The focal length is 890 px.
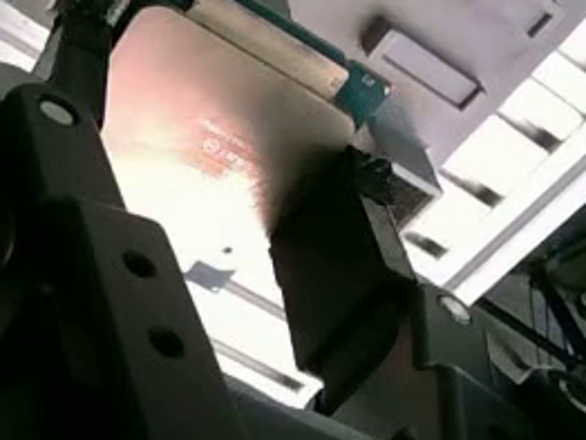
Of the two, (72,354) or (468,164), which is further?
(468,164)

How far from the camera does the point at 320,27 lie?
400 mm

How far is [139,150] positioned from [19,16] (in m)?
0.27

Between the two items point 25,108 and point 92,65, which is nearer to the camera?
point 25,108

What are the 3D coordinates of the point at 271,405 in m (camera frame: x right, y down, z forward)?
(-0.002, 0.018, 0.089)

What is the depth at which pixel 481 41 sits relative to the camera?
413 mm

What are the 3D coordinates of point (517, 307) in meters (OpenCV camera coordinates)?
(0.361, 0.141, 1.541)

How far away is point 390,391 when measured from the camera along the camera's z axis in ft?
0.37

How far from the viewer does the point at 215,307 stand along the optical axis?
493mm

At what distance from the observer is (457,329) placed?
0.394ft

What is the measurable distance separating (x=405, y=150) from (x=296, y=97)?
283 millimetres

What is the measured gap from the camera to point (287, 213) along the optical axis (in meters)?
0.16

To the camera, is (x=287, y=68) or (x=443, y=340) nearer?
(x=443, y=340)

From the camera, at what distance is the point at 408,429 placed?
0.10 metres

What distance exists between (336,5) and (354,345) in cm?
28.6

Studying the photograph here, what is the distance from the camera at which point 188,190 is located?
15.1 centimetres

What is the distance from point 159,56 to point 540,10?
0.30 meters

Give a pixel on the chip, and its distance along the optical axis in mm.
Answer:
[227, 130], 145 mm
